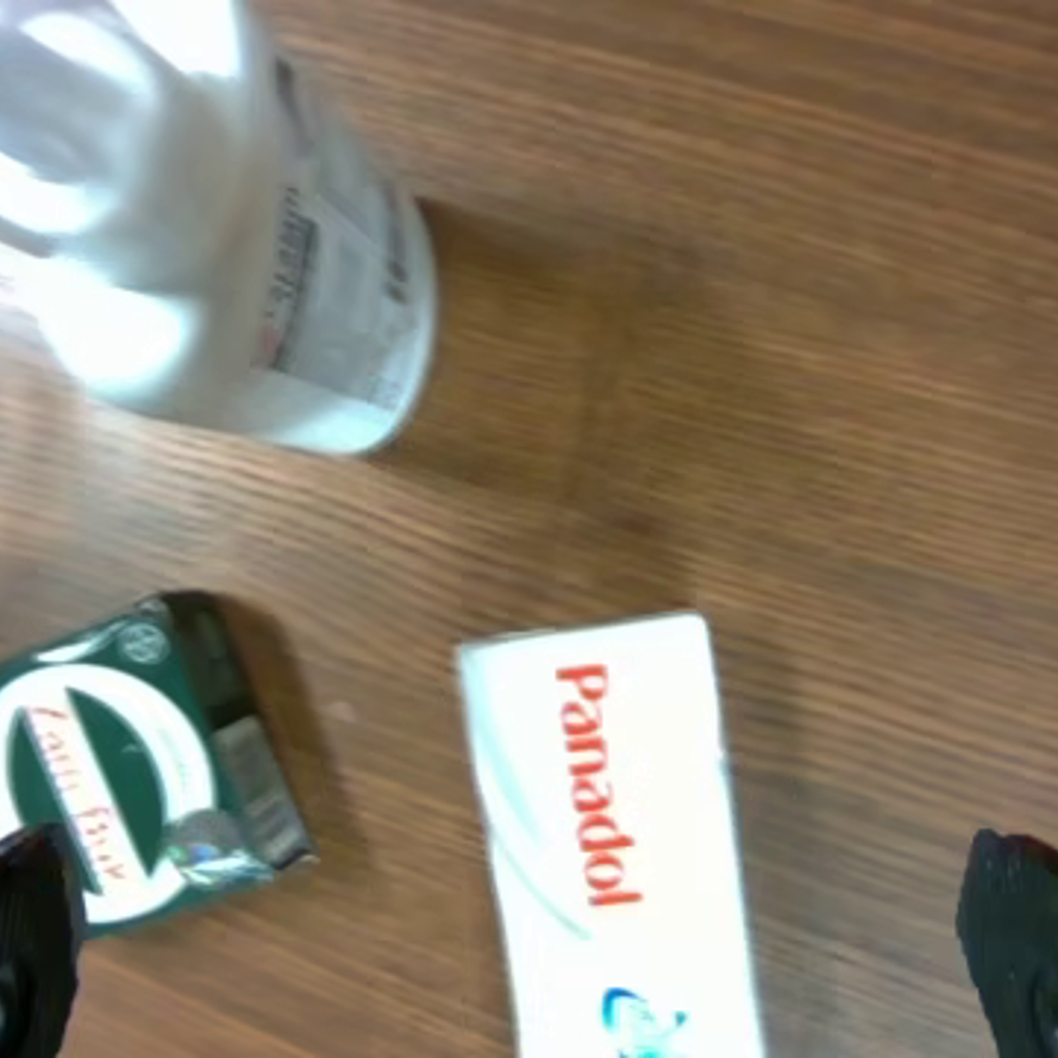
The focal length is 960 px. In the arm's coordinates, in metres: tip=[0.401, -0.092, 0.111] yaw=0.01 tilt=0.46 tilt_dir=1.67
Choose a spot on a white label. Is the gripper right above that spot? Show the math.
White label: at (592, 703)
Spot straight below the gripper: (570, 717)
Gap right in the image: about 0.005 m
Gap up in the image: about 0.003 m
Image right, in the arm's axes = (cos(yaw), sin(yaw)) = (cos(0.01), sin(0.01)) = (1.000, 0.010)
Image up, in the arm's axes = (-sin(yaw), cos(yaw)) = (-0.010, 1.000)
Move = gap right * image right + gap up * image up = 0.005 * (1.000, 0.010) + 0.003 * (-0.010, 1.000) = (0.005, 0.003) m
New position = tip + move = (0.401, -0.092) + (0.005, 0.003) = (0.406, -0.089) m
Distance to move = sqrt(0.005^2 + 0.003^2) = 0.006 m
Lined up (within 0.02 m)? 0.006 < 0.02, so yes
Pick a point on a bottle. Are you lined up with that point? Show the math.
Bottle: at (101, 127)
Spot straight below the gripper: (570, 717)
Gap right in the image: about -0.050 m
Gap up in the image: about 0.080 m
Image right, in the arm's axes = (cos(yaw), sin(yaw)) = (cos(0.01), sin(0.01)) = (1.000, 0.010)
Image up, in the arm's axes = (-sin(yaw), cos(yaw)) = (-0.010, 1.000)
Move = gap right * image right + gap up * image up = -0.050 * (1.000, 0.010) + 0.080 * (-0.010, 1.000) = (-0.051, 0.080) m
New position = tip + move = (0.401, -0.092) + (-0.051, 0.080) = (0.350, -0.012) m
Distance to move = sqrt((-0.051)^2 + 0.080^2) = 0.095 m
Lined up (within 0.02 m)? 0.095 >= 0.02, so no
